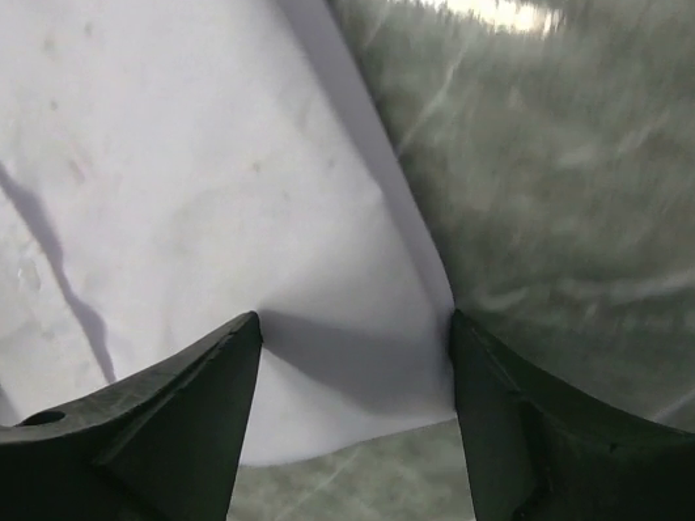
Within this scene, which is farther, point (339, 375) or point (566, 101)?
point (339, 375)

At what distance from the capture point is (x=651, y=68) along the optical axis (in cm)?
10.7

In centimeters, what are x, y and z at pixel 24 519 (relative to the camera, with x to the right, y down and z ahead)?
(-3.5, 2.8, 5.6)

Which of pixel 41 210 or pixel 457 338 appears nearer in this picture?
pixel 457 338

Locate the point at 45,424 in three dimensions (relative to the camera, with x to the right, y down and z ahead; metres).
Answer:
(-0.042, 0.023, 0.073)

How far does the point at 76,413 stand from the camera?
0.265 feet

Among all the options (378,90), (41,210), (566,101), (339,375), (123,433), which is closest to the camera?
(123,433)

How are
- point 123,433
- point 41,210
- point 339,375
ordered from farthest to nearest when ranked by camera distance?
point 41,210 > point 339,375 > point 123,433

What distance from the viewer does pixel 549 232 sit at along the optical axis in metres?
0.129

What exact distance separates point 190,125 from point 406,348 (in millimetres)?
91

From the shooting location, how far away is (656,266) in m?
0.119

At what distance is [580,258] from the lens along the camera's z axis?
127 millimetres

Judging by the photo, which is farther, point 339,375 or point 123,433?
point 339,375

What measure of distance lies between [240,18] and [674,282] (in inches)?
5.01

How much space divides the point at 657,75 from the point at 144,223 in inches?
6.01

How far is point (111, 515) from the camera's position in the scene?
68 mm

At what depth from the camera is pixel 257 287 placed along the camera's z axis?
16.1 centimetres

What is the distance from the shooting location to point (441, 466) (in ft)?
0.554

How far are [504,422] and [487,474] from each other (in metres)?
0.019

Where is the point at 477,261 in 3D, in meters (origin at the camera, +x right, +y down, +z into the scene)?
(0.036, 0.000, 0.141)

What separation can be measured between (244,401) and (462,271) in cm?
6.8

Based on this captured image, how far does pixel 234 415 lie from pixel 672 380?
0.357ft

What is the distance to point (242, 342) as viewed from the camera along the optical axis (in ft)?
0.428
